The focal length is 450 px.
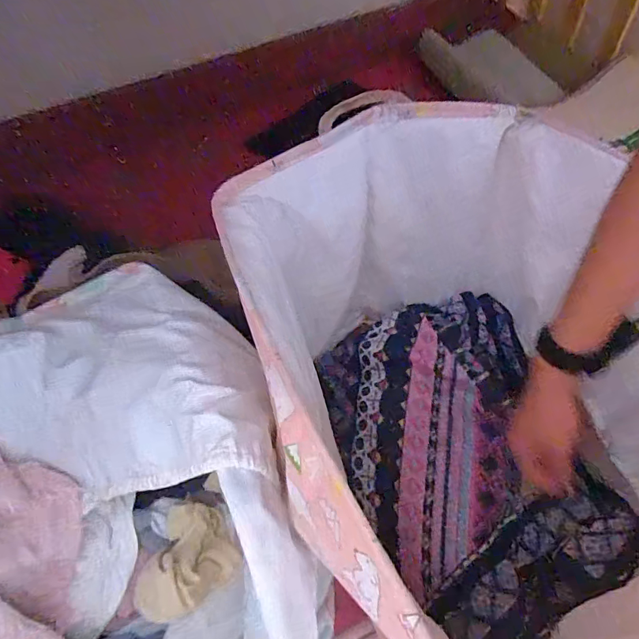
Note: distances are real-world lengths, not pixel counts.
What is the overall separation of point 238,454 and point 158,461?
119mm

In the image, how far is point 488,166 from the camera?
22.85 inches

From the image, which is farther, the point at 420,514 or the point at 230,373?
the point at 420,514

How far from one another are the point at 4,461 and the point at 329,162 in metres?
0.518

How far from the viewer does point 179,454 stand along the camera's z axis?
464 millimetres

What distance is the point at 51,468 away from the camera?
56.9 centimetres

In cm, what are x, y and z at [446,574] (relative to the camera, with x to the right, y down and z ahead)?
(14.3, 28.8, 49.1)

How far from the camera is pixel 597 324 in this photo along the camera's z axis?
45.0 cm

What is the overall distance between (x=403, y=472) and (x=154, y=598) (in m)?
0.331

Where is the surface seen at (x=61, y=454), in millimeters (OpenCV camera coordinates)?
(-313, 165, 565)

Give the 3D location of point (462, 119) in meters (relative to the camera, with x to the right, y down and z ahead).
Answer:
(0.168, -0.233, 0.535)

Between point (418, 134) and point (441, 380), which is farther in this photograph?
point (441, 380)

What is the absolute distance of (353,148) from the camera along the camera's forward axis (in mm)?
518

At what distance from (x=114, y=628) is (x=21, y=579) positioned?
13.4 cm

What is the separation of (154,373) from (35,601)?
1.054 feet

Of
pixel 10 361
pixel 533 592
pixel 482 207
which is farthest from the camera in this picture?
pixel 482 207

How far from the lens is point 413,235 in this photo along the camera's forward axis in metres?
0.630

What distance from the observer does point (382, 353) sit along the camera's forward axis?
633 mm

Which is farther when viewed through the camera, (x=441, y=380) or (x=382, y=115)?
(x=441, y=380)

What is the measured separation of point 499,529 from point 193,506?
39.6cm

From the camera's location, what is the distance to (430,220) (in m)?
0.619

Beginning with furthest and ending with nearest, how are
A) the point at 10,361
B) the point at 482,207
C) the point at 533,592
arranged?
the point at 482,207 > the point at 10,361 > the point at 533,592

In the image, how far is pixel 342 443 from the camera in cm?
60.3
